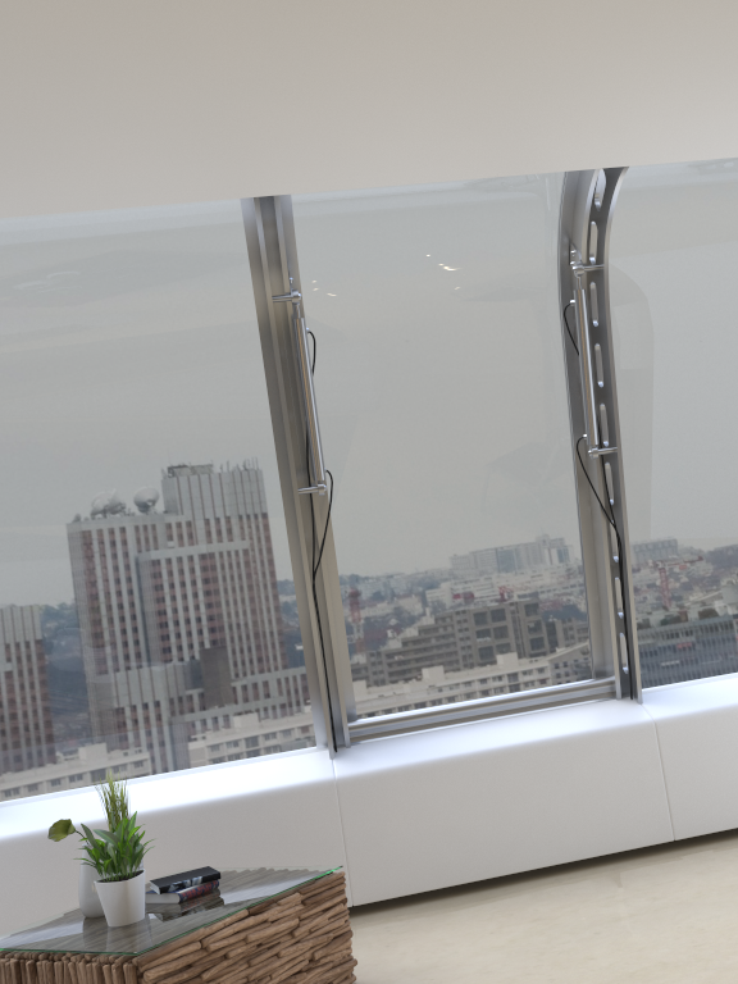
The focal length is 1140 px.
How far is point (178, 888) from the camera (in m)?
4.132
